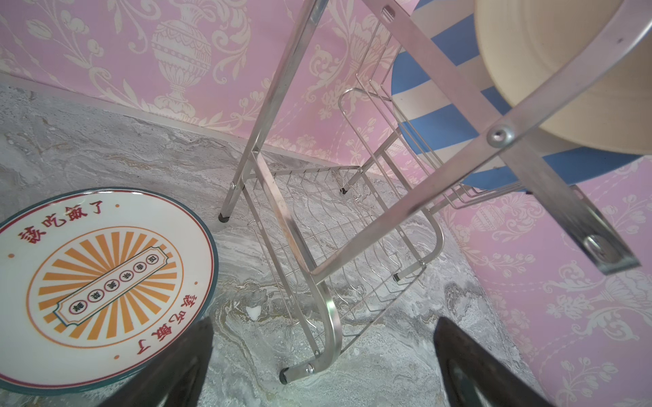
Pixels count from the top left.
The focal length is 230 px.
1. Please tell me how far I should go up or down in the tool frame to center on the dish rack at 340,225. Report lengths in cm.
19.2 centimetres down
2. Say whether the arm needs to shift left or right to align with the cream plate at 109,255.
left
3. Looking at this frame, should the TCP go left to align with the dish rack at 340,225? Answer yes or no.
no
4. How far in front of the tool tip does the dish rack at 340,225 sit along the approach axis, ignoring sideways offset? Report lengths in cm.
37.3 centimetres
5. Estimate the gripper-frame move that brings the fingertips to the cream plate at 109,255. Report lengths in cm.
24.2 centimetres to the left / 8.1 centimetres down / 14.2 centimetres forward
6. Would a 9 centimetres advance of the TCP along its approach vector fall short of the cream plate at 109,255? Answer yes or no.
yes
